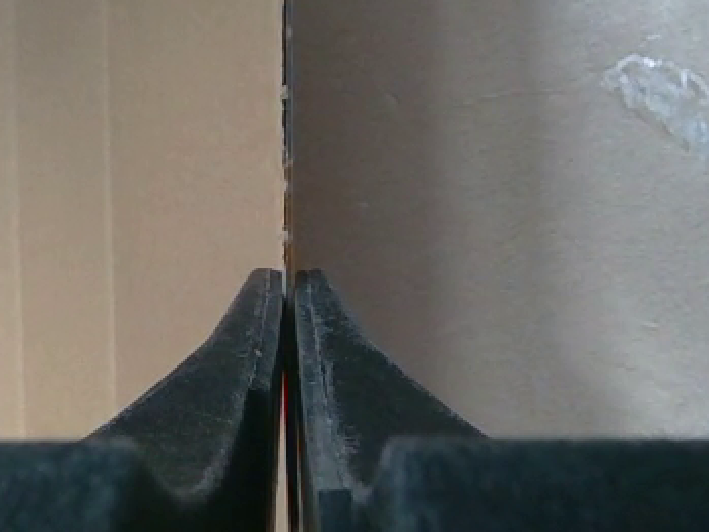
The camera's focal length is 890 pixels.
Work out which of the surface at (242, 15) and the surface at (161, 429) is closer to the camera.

The surface at (161, 429).

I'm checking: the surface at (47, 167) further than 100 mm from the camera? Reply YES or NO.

YES.

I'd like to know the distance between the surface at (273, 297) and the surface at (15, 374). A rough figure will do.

154 mm.

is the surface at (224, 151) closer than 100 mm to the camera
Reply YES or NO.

NO.

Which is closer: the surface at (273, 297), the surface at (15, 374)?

The surface at (273, 297).

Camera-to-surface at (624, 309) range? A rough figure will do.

200 mm.

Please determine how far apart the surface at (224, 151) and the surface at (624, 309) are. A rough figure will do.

95 mm.

